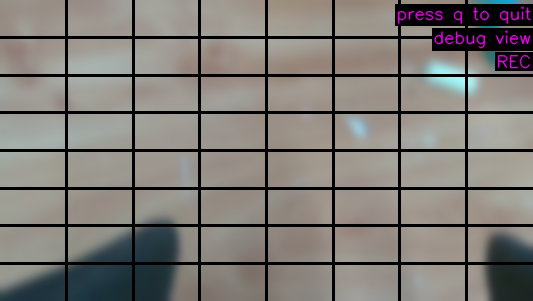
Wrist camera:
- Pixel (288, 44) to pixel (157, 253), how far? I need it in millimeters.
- That's roughly 186 millimeters.
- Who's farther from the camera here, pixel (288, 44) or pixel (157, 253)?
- Pixel (288, 44) is deeper.
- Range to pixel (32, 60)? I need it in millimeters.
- 270 millimeters or so.
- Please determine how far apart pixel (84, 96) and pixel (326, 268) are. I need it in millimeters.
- Looks like 141 millimeters.
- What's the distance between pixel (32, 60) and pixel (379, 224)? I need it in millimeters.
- Best guess: 185 millimeters.
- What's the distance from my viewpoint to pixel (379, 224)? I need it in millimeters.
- Maybe 263 millimeters.
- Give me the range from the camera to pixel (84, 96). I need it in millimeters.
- I'd estimate 266 millimeters.
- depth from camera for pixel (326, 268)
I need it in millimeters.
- 249 millimeters or so.
